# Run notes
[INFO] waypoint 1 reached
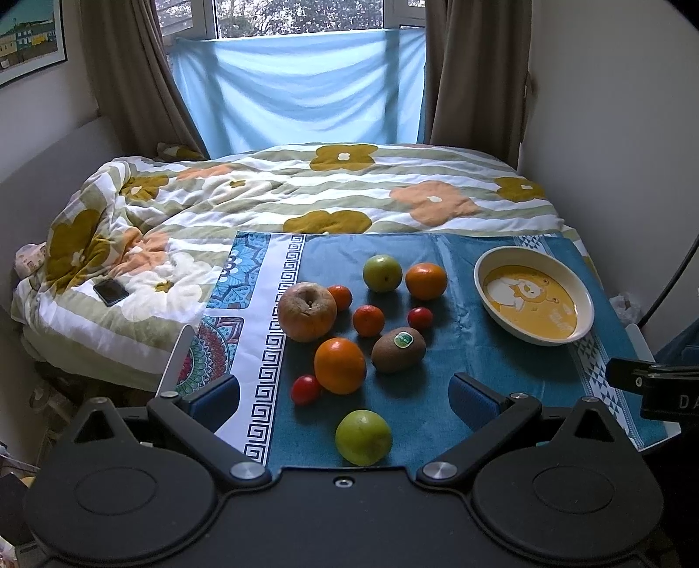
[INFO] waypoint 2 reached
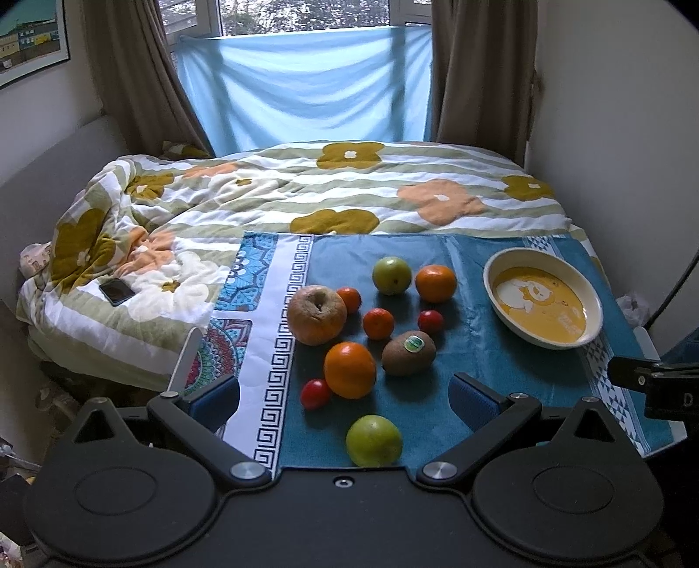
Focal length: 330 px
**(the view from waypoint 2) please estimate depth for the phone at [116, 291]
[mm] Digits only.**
768

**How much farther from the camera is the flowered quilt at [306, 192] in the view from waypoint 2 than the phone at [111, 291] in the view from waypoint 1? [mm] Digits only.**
309

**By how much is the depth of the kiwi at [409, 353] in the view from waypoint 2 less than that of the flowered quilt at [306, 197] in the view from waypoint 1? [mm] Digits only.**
710

